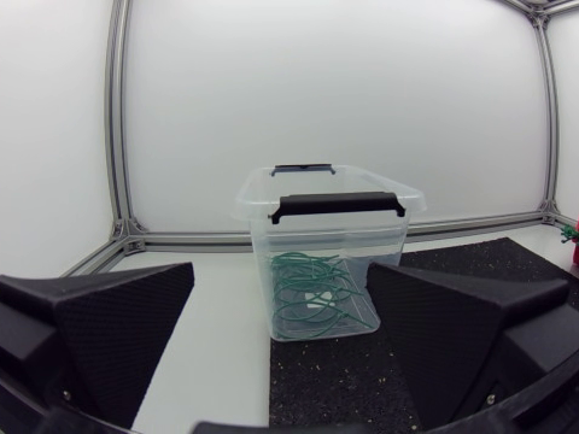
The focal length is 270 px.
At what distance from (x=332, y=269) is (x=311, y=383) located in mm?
122

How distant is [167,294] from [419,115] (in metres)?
0.67

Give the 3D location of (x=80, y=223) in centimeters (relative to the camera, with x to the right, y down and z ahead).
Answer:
(-42.5, 2.2, 44.0)

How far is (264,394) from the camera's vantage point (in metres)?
0.23

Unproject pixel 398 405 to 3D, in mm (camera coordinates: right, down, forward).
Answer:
(104, 181, 199)

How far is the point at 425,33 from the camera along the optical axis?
0.52 meters

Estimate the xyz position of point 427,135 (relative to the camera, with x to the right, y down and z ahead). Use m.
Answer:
(0.346, -0.196, 0.598)

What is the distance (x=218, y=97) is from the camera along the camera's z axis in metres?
0.55

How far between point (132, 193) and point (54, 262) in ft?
0.95

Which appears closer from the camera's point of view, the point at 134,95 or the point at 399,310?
the point at 399,310

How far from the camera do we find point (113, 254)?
1.702 feet

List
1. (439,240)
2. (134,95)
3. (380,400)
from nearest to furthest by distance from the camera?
(380,400)
(134,95)
(439,240)

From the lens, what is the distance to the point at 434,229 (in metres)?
0.62

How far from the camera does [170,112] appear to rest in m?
0.56

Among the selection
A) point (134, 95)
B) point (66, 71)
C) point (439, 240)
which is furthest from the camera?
point (439, 240)

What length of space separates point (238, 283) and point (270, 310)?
0.19 meters

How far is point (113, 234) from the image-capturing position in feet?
1.83

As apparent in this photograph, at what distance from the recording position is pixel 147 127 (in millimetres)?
560

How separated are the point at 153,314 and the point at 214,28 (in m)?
0.64

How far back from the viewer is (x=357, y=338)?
306 mm

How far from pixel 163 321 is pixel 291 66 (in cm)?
59.0

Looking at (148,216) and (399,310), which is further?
(148,216)

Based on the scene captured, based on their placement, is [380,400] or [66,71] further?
[66,71]
